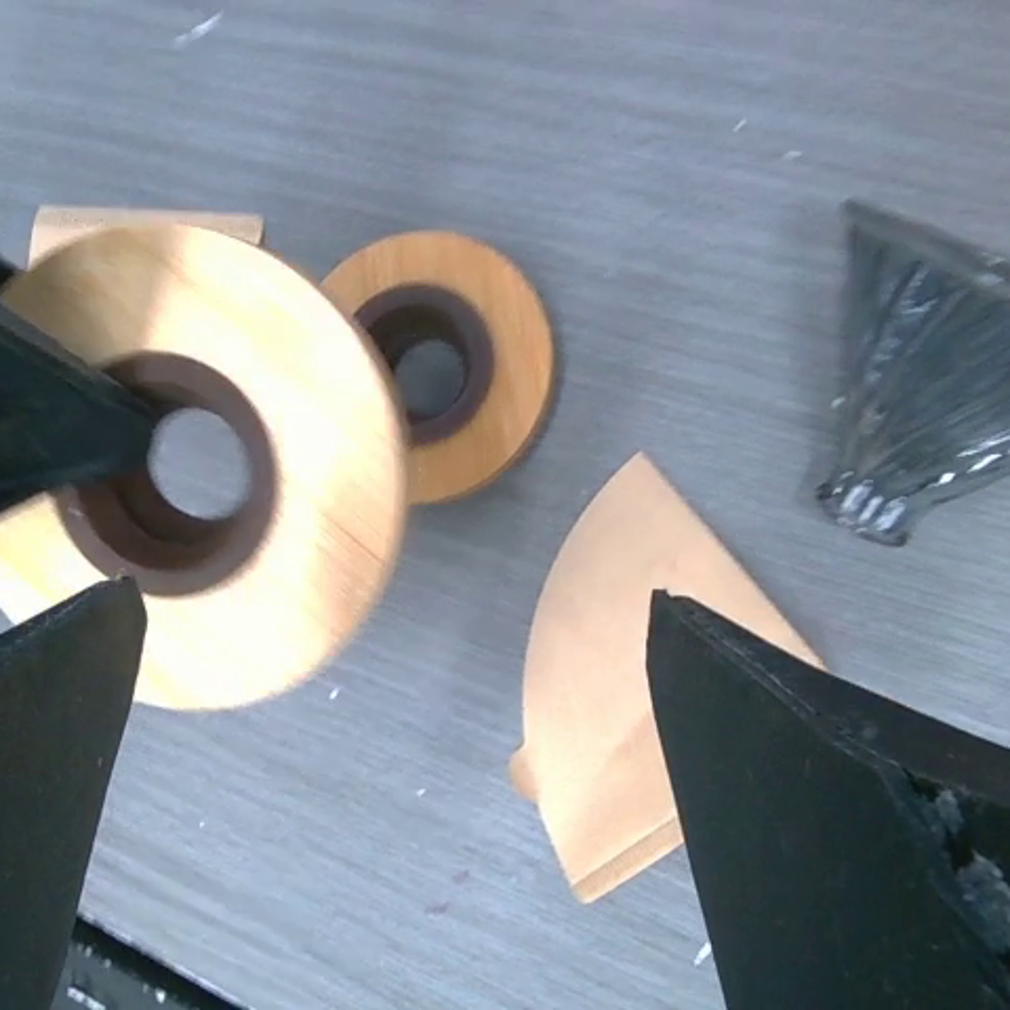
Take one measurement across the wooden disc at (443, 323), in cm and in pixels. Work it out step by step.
Real size ≈ 9.5 cm
Edges: (406, 234), (504, 469)
Size in the image = √((504 - 406)² + (469 - 234)²) = 255 px
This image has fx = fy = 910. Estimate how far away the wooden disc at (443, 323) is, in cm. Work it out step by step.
Distance from the camera = focal length · real size / size in the image = 910 · 9.5 / 255 = 33.9 cm
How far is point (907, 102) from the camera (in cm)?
31.4
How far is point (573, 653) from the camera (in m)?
0.33
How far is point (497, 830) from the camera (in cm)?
33.2
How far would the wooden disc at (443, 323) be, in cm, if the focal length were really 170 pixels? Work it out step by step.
Distance from the camera = focal length · real size / size in the image = 170 · 9.5 / 255 = 6.3 cm
